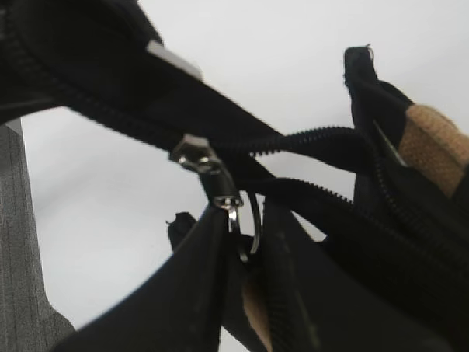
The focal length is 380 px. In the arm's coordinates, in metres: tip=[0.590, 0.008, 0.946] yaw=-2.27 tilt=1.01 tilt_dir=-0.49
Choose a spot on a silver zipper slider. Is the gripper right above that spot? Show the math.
Silver zipper slider: at (193, 155)
Where the gripper would land: (324, 314)
Offset right in the image ≈ -0.005 m
Offset up in the image ≈ 0.010 m
Image right, in the arm's axes = (cos(yaw), sin(yaw)) = (cos(-2.27), sin(-2.27)) = (-0.644, -0.765)
Image up, in the arm's axes = (-sin(yaw), cos(yaw)) = (0.765, -0.644)
Move = offset right × image right + offset up × image up = -0.005 × (-0.644, -0.765) + 0.010 × (0.765, -0.644) = (0.011, -0.003) m
Goal = tip + move = (0.590, 0.008) + (0.011, -0.003) = (0.601, 0.005) m
Distance to move = √(0.011² + (-0.003)²) = 0.011 m
Lined up (within 0.02 m)? 0.011 < 0.02, so yes
